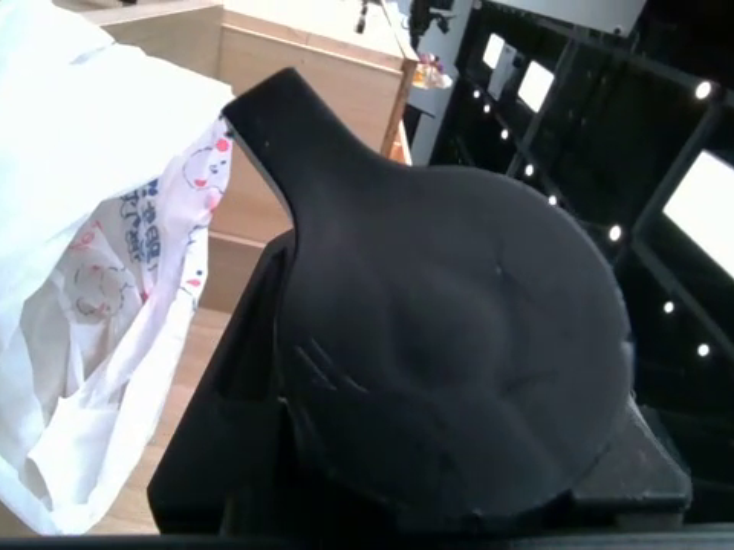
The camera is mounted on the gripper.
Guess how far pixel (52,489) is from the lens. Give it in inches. 11.3
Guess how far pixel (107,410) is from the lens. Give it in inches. 13.6
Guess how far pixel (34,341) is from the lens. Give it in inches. 12.9
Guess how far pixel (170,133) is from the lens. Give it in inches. 10.1
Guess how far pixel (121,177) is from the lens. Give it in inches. 9.0
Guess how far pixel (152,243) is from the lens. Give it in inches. 17.9
